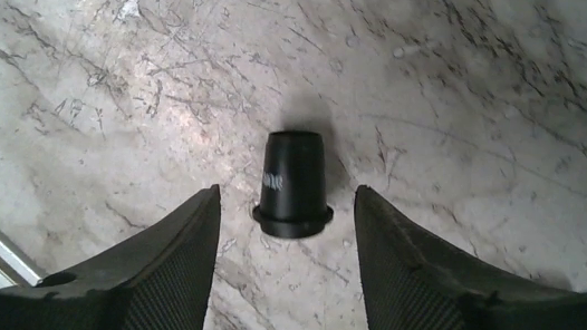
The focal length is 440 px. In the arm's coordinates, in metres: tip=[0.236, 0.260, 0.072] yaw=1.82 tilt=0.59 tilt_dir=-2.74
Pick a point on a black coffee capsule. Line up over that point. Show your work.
Black coffee capsule: pixel (292, 211)
Spot straight below the gripper: (289, 163)
Gap right in the image ~ 0.001 m
Gap up in the image ~ -0.020 m
Image right, in the arm's axes = (cos(yaw), sin(yaw)) = (cos(1.82), sin(1.82)) = (-0.247, 0.969)
Image up, in the arm's axes = (-sin(yaw), cos(yaw)) = (-0.969, -0.247)
Move = gap right * image right + gap up * image up = 0.001 * (-0.247, 0.969) + (-0.020) * (-0.969, -0.247) = (0.019, 0.006) m
New position = tip + move = (0.236, 0.260) + (0.019, 0.006) = (0.255, 0.266) m
Distance to move = sqrt(0.019**2 + 0.006**2) = 0.01992 m
Lined up already (within 0.02 m)? 0.01992 < 0.02, so yes
